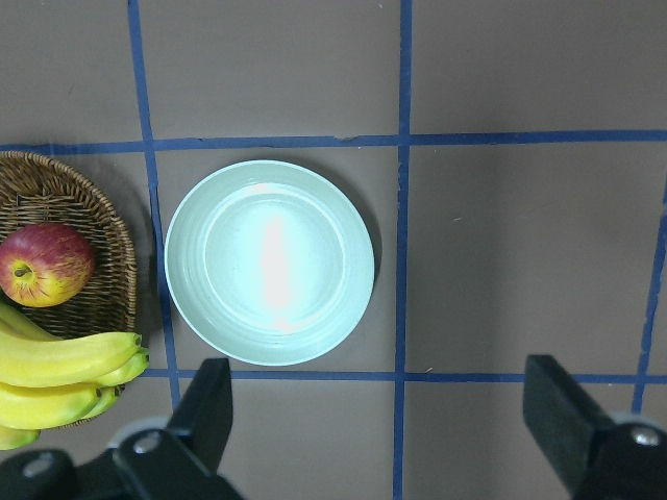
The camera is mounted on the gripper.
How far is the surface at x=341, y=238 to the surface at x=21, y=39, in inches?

~13.5 inches

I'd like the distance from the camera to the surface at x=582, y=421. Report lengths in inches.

~4.3 inches

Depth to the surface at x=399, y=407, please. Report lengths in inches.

~20.0 inches

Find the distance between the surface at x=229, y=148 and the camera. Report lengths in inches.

~17.8 inches

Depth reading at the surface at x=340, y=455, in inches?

~20.7 inches

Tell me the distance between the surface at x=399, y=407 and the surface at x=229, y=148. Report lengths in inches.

~12.3 inches

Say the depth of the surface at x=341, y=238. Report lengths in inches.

~17.9 inches

